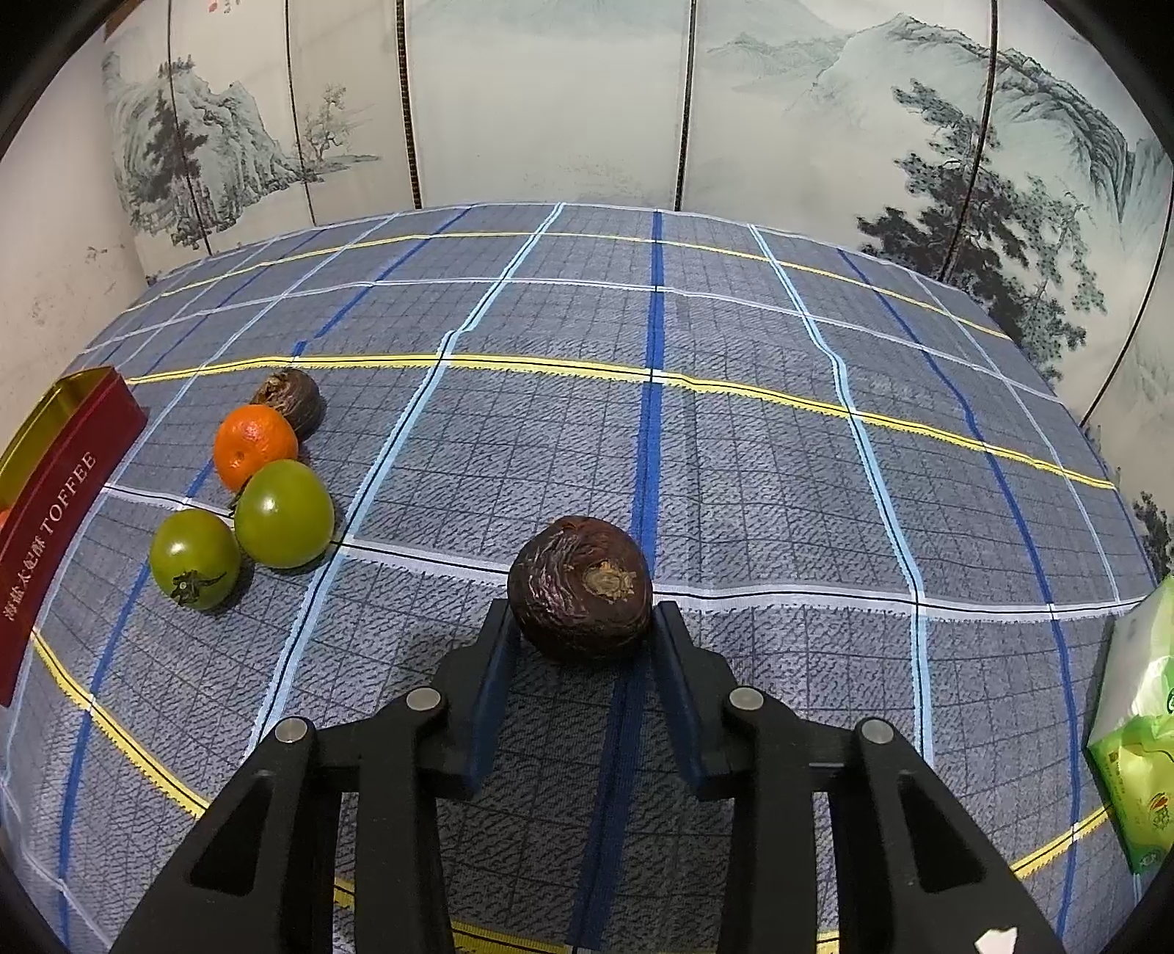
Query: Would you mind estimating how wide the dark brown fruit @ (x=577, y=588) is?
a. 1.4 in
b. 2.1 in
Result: a.
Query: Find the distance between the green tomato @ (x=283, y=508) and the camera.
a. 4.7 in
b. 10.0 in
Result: a.
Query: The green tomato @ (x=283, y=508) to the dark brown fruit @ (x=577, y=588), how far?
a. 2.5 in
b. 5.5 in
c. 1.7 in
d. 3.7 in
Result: d.
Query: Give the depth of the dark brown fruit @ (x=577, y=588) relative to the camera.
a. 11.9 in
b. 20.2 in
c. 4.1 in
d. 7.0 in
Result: c.
